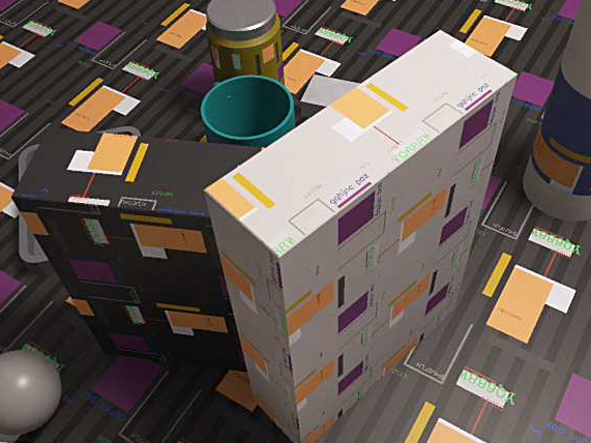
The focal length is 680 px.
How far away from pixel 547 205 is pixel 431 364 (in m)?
0.211

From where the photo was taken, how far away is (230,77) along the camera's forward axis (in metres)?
0.711

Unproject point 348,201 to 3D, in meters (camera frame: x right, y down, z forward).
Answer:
(0.027, -0.010, 0.347)

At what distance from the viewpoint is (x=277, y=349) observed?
42.6 centimetres

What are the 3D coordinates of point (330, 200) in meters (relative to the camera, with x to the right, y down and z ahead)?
(0.018, -0.011, 0.348)

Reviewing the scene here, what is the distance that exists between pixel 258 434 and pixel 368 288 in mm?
197

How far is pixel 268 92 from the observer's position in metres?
0.669

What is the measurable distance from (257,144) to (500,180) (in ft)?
0.885

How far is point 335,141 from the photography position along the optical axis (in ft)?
1.223

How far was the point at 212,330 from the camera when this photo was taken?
0.541 metres

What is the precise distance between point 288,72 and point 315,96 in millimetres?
81

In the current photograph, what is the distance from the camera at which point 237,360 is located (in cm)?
57.8

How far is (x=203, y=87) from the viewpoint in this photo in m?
0.822

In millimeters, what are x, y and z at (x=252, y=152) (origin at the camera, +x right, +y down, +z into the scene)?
(-29, -46, 450)

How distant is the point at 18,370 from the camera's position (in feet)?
1.760

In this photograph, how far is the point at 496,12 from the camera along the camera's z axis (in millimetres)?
885
